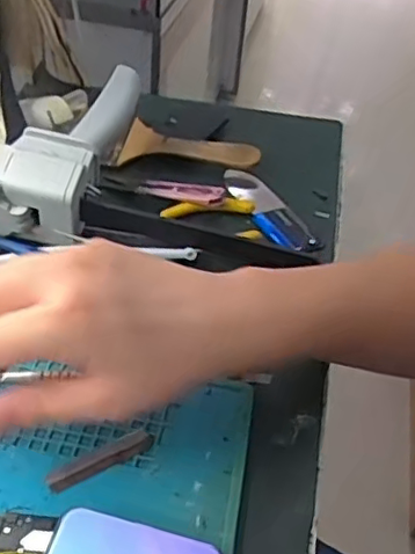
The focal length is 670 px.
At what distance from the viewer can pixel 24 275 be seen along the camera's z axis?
0.292 meters

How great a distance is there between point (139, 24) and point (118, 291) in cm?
97.4

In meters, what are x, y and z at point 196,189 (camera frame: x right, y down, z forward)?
(-0.009, -0.062, 0.502)

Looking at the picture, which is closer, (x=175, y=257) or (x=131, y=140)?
(x=175, y=257)

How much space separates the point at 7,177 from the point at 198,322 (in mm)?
193

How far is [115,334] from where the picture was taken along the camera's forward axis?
0.916ft

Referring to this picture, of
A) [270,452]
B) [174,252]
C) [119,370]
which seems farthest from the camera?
[174,252]

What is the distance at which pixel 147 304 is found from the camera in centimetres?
28.8

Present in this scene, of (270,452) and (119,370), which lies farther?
(270,452)

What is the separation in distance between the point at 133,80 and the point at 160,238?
0.451 ft

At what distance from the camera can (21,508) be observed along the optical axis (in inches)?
11.91

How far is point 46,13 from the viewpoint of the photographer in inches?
23.03

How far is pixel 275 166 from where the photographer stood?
549 mm

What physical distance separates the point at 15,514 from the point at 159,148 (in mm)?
341

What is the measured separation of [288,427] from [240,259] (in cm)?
13.7

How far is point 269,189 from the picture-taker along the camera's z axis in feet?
1.753

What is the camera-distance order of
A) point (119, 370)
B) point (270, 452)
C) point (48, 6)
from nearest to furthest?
1. point (119, 370)
2. point (270, 452)
3. point (48, 6)

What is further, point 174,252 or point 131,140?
point 131,140

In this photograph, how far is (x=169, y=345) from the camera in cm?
28.7

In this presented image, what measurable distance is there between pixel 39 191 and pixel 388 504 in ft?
3.441

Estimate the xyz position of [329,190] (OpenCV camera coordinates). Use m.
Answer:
(0.094, -0.065, 0.538)

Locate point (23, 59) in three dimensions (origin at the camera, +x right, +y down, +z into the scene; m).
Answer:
(-0.168, -0.195, 0.636)

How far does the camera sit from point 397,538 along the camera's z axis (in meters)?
1.225
